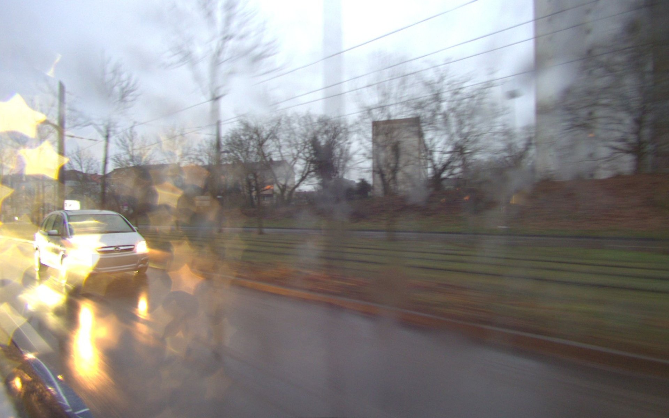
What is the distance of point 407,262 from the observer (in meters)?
9.16

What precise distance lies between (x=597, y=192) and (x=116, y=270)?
2613 cm

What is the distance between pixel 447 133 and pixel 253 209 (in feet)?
92.9

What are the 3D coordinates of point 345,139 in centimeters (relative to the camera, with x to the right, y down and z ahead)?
(164, -690, 3628)

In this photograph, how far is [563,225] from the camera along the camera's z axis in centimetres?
2031

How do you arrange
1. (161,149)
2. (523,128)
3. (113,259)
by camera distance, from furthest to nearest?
(161,149) → (523,128) → (113,259)

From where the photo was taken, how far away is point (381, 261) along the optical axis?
9606 mm

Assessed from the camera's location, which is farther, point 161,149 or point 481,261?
point 161,149

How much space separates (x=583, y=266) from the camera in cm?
813

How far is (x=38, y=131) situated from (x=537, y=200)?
33561 mm

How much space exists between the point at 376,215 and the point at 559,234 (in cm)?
1425

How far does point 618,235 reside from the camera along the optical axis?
1743 cm

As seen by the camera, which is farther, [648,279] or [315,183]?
[315,183]

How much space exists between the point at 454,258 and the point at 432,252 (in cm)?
139

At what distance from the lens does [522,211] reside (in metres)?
23.3

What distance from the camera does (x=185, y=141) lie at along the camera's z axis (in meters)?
29.8

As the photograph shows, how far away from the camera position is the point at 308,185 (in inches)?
1556

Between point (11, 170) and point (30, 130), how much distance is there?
48.7 ft

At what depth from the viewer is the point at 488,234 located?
21.2 m

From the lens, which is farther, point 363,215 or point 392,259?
point 363,215

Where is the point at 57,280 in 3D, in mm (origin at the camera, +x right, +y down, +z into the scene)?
(-6146, 1609, 7866)

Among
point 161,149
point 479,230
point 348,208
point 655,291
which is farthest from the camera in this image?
point 348,208

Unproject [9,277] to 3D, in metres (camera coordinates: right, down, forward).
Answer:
(-7.94, 1.67, 8.63)
